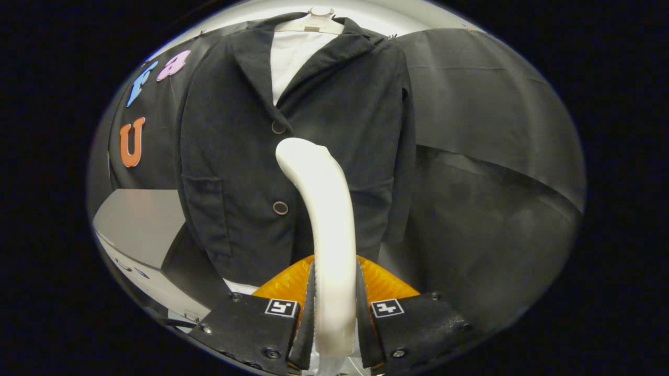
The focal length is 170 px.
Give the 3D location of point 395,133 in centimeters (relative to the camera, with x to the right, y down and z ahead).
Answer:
(8.9, -10.3, 24.0)

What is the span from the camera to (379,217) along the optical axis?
0.858ft

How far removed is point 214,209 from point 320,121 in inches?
7.87

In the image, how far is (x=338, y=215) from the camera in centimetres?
11.6

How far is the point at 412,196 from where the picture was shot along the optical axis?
22.69 inches

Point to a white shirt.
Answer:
[292,57]

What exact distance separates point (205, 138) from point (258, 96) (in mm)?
97

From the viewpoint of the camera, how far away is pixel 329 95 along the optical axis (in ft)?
0.625

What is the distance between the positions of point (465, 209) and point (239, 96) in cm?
59.0

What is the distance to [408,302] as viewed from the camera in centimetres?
6.0

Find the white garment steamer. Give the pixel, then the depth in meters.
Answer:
(326, 224), 0.113 meters

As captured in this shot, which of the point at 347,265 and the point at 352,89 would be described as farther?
the point at 352,89

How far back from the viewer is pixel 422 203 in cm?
53.9

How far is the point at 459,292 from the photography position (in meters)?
0.378

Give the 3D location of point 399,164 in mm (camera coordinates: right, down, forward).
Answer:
(107, -54, 286)

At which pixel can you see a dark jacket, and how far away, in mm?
(324,130), 206 mm

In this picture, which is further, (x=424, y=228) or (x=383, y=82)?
(x=424, y=228)

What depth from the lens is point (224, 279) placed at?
0.758 ft

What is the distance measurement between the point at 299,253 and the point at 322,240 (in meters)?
0.160
